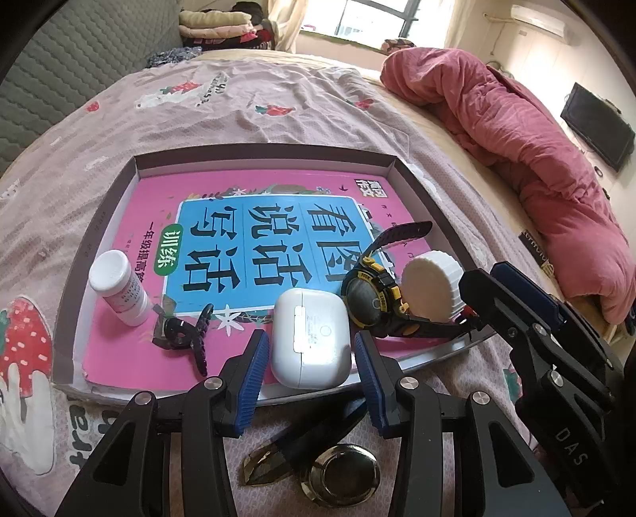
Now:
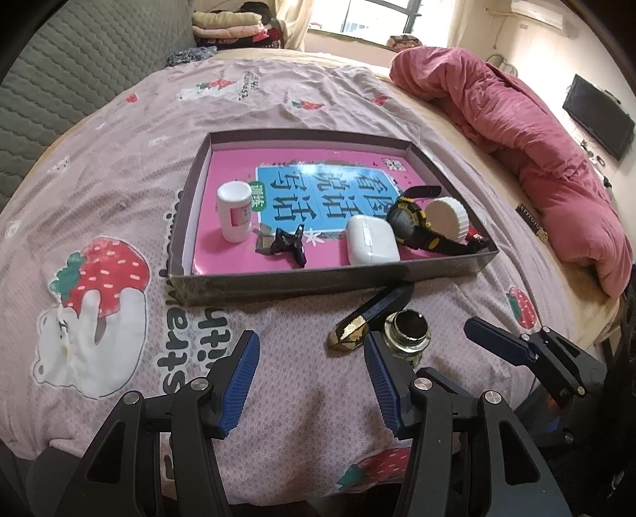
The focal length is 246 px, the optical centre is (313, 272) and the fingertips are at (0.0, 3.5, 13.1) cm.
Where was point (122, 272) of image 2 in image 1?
[33, 348]
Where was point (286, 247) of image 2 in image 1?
[182, 346]
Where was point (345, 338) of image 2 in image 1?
[255, 480]
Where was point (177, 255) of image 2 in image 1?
[60, 348]
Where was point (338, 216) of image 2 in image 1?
[272, 281]
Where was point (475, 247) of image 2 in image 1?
[473, 325]
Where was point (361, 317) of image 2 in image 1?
[280, 454]
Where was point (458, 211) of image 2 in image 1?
[451, 273]
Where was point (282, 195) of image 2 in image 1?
[201, 247]
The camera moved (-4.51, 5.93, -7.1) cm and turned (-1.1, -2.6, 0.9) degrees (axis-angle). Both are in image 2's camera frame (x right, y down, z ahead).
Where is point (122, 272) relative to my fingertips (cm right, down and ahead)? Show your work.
Same point in image 1: (33, 348)
Lens distortion: too large to triangulate
Estimated depth ~ 16.2 cm
Right of the camera ~ -16.2 cm
Down from the camera ~ 0.0 cm
From the fingertips = (right, down, depth) - fingertips = (-16.2, 0.0, 16.2) - (0.0, 3.5, 13.1) = (-16.2, -3.5, 3.1) cm
Between the fingers? no
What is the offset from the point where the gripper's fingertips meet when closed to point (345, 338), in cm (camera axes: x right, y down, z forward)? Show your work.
Same point in image 1: (255, 480)
Lens distortion: too large to triangulate
Estimated depth ~ 16.3 cm
Right of the camera = (x - centre x) * depth / focal length = (345 - 313) * 16.3 / 246 = 2.1 cm
Down from the camera = (y - centre y) * depth / focal length = (338 - 272) * 16.3 / 246 = 4.4 cm
From the fingertips = (right, down, depth) - fingertips = (2.1, 4.4, 16.3) - (0.0, 3.5, 13.1) = (2.1, 0.9, 3.2) cm
Between the fingers? no
